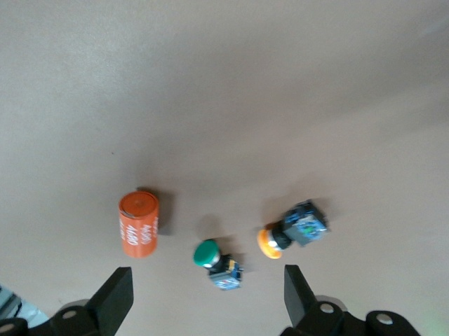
Q: Someone meant to say 'the left one' of the green button seen at 216,262 and the orange cylinder seen at 138,224, as the camera sees them, but said 'the right one' by mistake. Which did they intend, the green button seen at 216,262 or the orange cylinder seen at 138,224?
A: the orange cylinder
Q: Which way, right or left in the camera view, would the orange cylinder seen at 138,224 need to slide to close the horizontal gap with the green button seen at 216,262?
A: right
Q: Say the yellow-orange button seen at 294,229 is blown rightward. Does it drift toward the middle or the edge of the image?
A: the edge
Q: To drag the yellow-orange button seen at 294,229 toward the middle of the image, which side of it do you hold, right or left?
A: left
